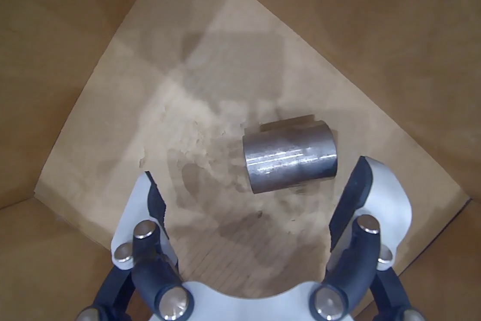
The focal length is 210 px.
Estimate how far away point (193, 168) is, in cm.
15.5
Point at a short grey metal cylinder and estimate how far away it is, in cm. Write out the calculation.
Location: (286, 157)
Edge pixels: (246, 165), (336, 147)
Size in the image = √((336 - 246)² + (165 - 147)²) = 92 px
True size ≈ 5.1 cm
Depth = focal length · true size / size in the image = 210 · 5.1 / 92 = 11.6 cm
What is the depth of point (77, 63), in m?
0.128
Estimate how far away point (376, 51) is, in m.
0.099
